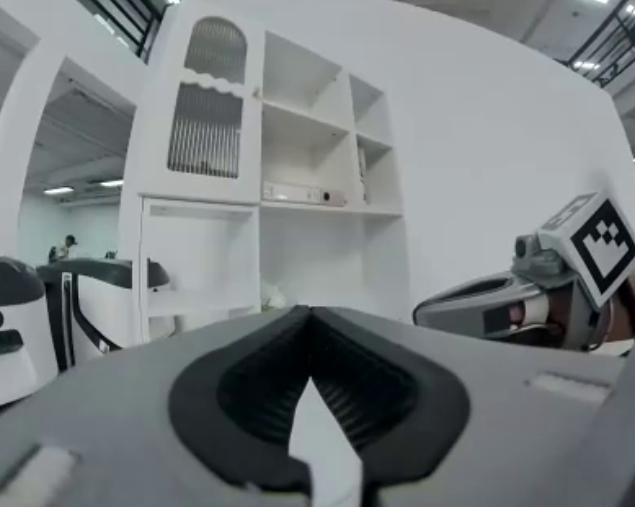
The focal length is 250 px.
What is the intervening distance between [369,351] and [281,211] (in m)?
0.683

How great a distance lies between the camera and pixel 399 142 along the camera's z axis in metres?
1.095

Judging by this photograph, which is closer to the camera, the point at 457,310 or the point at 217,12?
the point at 457,310

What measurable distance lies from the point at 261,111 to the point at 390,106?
2.330 feet

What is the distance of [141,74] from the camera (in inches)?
57.47

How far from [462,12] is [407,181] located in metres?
5.460

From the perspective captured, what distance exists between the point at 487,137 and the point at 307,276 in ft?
3.921

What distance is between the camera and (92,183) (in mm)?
3359

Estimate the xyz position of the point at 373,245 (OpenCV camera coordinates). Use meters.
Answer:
(0.270, -0.035, 1.202)

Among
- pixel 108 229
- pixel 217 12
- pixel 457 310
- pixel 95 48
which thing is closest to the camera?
pixel 457 310

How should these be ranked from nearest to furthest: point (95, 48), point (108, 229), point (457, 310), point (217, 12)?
1. point (457, 310)
2. point (217, 12)
3. point (95, 48)
4. point (108, 229)

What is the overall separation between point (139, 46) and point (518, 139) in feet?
10.664

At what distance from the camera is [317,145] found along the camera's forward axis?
963 mm

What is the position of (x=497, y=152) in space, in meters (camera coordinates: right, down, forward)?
(0.957, -0.479, 1.064)

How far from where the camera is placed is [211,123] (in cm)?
52.2

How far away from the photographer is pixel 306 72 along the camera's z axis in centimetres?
84.1

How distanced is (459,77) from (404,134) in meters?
0.600

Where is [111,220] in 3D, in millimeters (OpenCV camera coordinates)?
(-4251, -460, 4164)

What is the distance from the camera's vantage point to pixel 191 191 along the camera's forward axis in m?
0.504

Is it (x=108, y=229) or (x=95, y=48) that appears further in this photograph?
(x=108, y=229)

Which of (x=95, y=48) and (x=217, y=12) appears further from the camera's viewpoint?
(x=95, y=48)

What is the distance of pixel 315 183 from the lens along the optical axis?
1.018 m

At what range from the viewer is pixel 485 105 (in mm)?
1088
